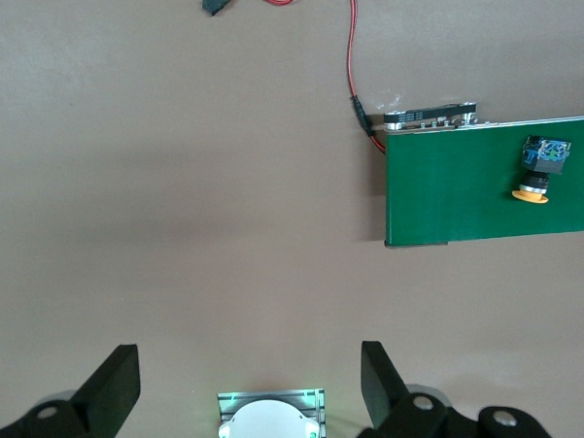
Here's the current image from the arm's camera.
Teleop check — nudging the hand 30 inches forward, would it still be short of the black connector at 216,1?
No
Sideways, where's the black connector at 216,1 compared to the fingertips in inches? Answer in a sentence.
The TCP must translate sideways to align with the black connector at 216,1, by 2.5 inches left.
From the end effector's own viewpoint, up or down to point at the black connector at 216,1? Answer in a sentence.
Aiming the end effector at the black connector at 216,1 requires, in the camera image, a move up.
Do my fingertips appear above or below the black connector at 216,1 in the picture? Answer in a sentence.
In the picture, the fingertips are below the black connector at 216,1.
